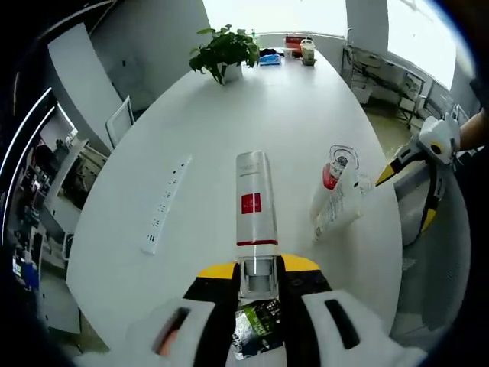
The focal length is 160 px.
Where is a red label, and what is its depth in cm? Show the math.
Pixel: (250, 200)
Opposite edges: (241, 203), (260, 203)
Span in the image = 260 - 241 = 19 px
Real span ≈ 1.5 cm
Distance from the camera = focal length * real span / span in the image = 160 * 1.5 / 19 = 12.6 cm
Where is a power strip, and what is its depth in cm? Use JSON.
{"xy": [153, 232], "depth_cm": 34.7}
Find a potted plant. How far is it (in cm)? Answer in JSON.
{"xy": [221, 56], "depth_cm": 57.3}
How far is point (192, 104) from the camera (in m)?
0.673
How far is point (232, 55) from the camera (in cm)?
57.2
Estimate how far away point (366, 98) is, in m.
1.456
